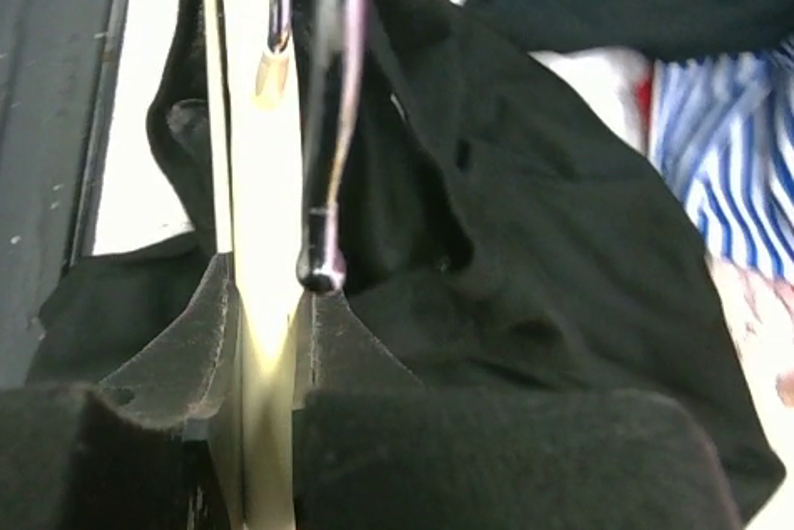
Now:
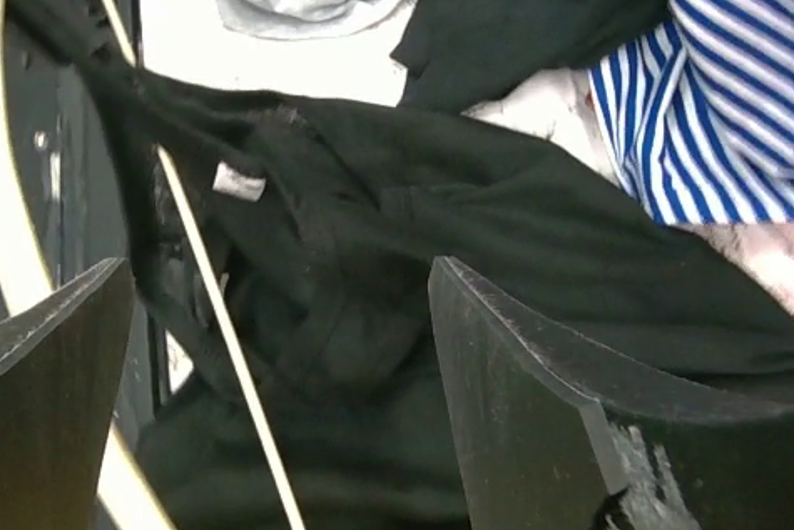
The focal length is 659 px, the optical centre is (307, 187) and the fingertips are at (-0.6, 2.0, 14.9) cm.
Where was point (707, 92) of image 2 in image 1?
[781, 139]
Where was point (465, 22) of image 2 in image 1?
out of view
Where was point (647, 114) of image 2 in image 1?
[702, 131]
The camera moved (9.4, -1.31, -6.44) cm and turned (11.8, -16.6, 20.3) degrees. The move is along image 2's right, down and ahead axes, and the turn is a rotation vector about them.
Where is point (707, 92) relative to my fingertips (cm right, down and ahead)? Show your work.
Same point in image 1: (781, 139)
Lens distortion: small
With the camera's turn undone = (781, 139) rotated by (-11.8, 16.6, -20.3) degrees = (1096, 31)
Disparity in x = 1096 - 707 = 389 px
Pixels from centre = 1096 - 307 = 789 px
Depth = (focal length × move right - pixels from centre × move ahead) / disparity = (659 × 9.4 - 789 × (-6.44)) / 389 = (6194.6 - (-5081.16)) / 389 = 11275.76 / 389 = 29.0 cm
Right of the camera ≈ 17.9 cm
Down from the camera ≈ -4.2 cm
From the fingertips = (right, down, depth) - fingertips = (17.9, -4.2, 29.0) - (-0.6, 2.0, 14.9) = (18.5, -6.2, 14.1) cm
Is that point where the fingertips would close? no
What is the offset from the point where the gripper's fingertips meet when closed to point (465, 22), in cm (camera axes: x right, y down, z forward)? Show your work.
Same point in image 1: out of view, so can't triangulate
Depth ≈ 35.9 cm
Right of the camera = (x - centre x) × depth / focal length = (465 - 307) × 35.9 / 659 = 8.6 cm
Down from the camera = (y - centre y) × depth / focal length = (22 - 187) × 35.9 / 659 = -9.0 cm
From the fingertips = (right, down, depth) - fingertips = (8.6, -9.0, 35.9) - (-0.6, 2.0, 14.9) = (9.2, -11.0, 21.0) cm
Is that point where the fingertips would close? no
